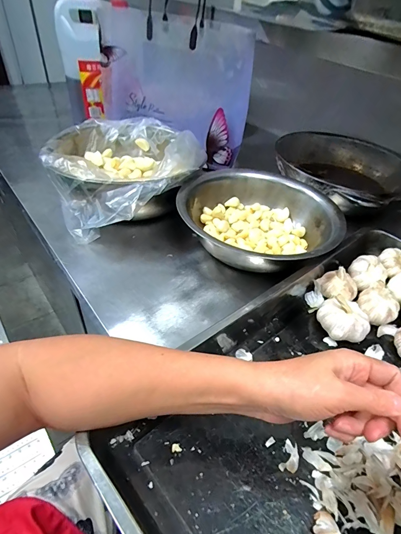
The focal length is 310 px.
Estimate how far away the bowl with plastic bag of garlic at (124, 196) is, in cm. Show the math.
Edge pixels: (62, 212), (195, 137)
True size ≈ 30.2 cm
Size in the image = √((195 - 62)² + (212 - 137)²) = 153 px
Distance = focal length × true size / size in the image = 310 × 30.2 / 153 = 61.2 cm
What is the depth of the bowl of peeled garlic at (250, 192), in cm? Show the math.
Edge pixels: (176, 207), (345, 235)
True size ≈ 30.7 cm
Size in the image = √((345 - 176)² + (235 - 207)²) = 171 px
Distance = focal length × true size / size in the image = 310 × 30.7 / 171 = 55.7 cm
